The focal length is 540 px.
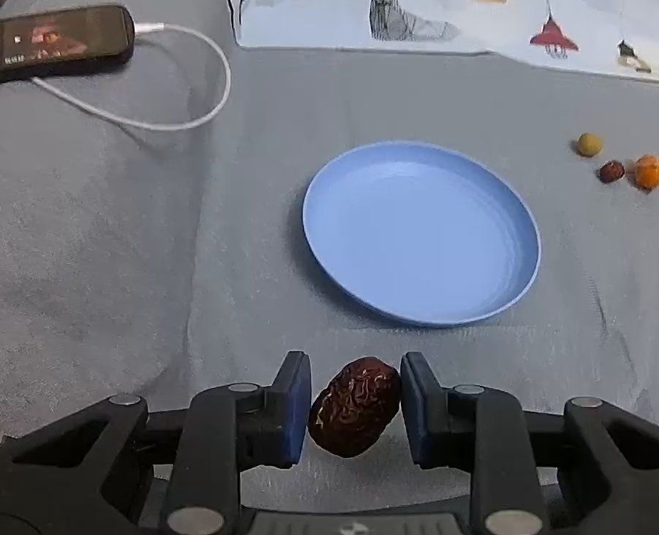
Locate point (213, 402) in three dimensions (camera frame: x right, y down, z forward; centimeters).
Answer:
(-2.2, 2.6, 9.9)

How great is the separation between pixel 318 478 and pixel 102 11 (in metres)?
0.359

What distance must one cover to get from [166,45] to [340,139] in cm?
21.2

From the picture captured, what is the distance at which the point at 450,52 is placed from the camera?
2.139 feet

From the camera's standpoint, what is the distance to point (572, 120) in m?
0.586

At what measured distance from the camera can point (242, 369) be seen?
0.370 metres

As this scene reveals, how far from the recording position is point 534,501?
64 mm

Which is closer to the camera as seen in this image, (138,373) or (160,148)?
(138,373)

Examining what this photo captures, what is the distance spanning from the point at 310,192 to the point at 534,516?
39.2 centimetres

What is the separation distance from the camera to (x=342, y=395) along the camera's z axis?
0.135 m

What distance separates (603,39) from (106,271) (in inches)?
30.28

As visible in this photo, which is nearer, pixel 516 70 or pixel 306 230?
pixel 306 230

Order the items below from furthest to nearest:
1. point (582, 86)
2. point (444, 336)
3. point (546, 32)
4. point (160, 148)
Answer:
1. point (546, 32)
2. point (582, 86)
3. point (444, 336)
4. point (160, 148)

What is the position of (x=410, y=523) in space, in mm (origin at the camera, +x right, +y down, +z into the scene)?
(10, 32, 62)

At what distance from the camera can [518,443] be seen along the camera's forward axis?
0.267 feet

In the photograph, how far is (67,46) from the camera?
0.308 metres

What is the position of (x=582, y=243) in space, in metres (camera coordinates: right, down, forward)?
(0.234, -0.020, 0.464)

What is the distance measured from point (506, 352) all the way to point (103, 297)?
28.3 cm

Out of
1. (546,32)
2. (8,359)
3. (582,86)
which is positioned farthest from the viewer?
(546,32)

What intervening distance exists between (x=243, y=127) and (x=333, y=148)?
0.313ft

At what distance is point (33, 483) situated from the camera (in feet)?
0.212

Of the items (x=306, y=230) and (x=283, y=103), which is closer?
(x=306, y=230)

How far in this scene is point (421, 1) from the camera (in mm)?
683
